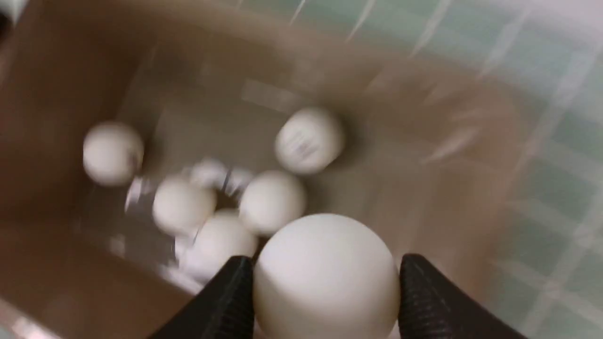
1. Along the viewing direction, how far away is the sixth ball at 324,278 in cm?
In this image, the depth of the sixth ball at 324,278 is roughly 10.2 cm.
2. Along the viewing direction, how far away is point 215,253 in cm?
In this image, the depth of point 215,253 is roughly 26.3 cm.
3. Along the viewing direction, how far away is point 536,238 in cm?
In this image, the depth of point 536,238 is roughly 26.0 cm.
